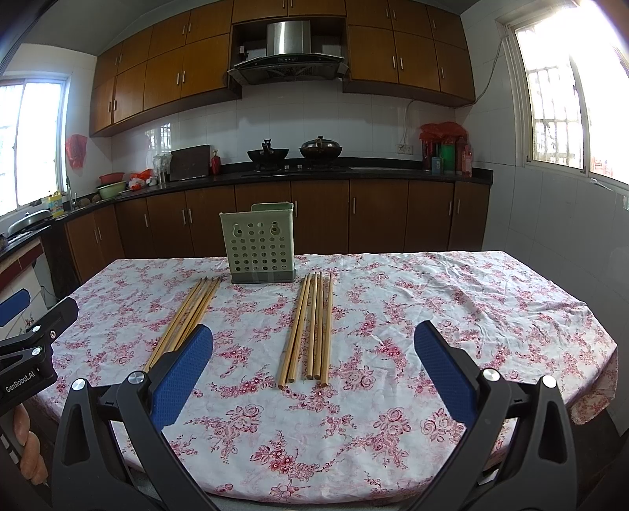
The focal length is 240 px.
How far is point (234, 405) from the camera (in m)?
0.211
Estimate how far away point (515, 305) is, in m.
0.337
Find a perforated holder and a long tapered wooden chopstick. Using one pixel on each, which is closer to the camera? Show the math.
Perforated holder: at (258, 236), depth ≈ 42.9 cm
Long tapered wooden chopstick: at (282, 375), depth ≈ 25.2 cm
Depths: 25.2 < 42.9
Closer: long tapered wooden chopstick
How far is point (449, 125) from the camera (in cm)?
172.1
